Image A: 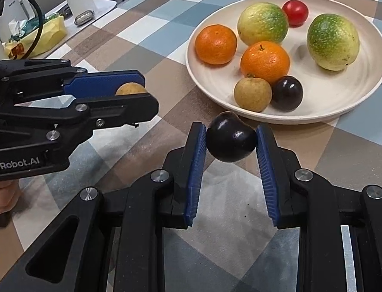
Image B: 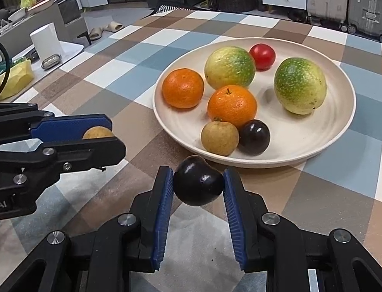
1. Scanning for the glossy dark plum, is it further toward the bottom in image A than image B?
No
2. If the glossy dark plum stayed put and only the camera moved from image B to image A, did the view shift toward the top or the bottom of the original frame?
The bottom
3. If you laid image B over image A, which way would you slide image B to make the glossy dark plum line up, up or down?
Up
